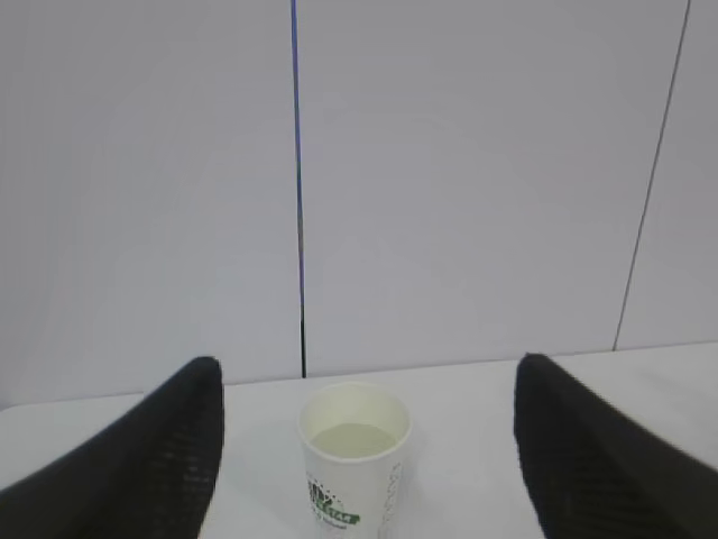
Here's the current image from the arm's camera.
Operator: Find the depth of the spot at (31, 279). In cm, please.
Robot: 54.5
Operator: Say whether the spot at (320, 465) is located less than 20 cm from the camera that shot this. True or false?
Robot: false
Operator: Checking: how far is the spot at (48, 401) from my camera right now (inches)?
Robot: 23.4
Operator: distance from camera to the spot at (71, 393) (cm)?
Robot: 59.8
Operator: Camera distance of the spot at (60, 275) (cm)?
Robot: 54.8
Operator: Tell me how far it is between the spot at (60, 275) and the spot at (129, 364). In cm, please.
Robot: 12.0
